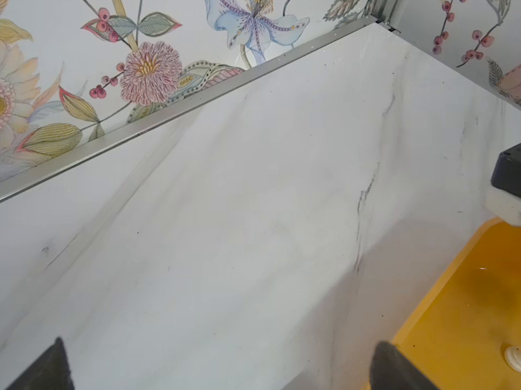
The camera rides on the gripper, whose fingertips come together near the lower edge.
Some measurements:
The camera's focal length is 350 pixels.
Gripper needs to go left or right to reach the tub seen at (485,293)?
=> Right
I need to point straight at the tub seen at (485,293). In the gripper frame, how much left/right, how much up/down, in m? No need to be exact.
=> Right 0.25 meters; down 0.16 meters
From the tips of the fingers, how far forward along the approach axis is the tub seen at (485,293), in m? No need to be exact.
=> 0.18 meters
